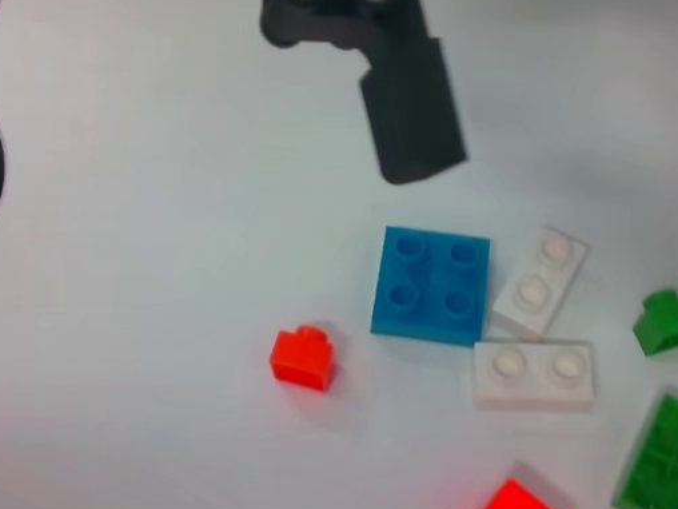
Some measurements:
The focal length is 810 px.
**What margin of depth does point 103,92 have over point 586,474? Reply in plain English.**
That's about 6.5 centimeters.

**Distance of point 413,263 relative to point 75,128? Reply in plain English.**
About 12.5 centimeters apart.

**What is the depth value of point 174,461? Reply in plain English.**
I'd estimate 22.1 centimeters.

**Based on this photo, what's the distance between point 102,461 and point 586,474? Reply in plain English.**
Around 13.1 centimeters.

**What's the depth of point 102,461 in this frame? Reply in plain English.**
It's roughly 22.2 centimeters from the lens.

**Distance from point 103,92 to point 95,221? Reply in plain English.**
It's about 5.0 centimeters.

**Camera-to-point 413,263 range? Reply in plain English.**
23.1 centimeters.

